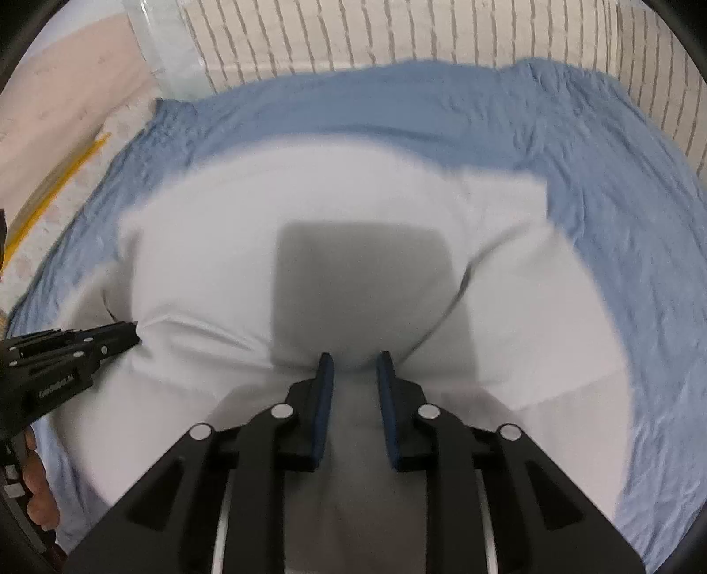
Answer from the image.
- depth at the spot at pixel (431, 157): 35.2 cm
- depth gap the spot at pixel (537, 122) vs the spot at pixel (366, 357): 27.6 cm
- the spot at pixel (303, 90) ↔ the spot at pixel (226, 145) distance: 34.0 cm
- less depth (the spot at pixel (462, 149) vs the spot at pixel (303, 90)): The spot at pixel (462, 149)
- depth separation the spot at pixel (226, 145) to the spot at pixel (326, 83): 14.9 cm
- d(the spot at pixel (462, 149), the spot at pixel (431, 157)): 5.9 cm
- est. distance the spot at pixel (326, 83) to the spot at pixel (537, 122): 61.7 cm
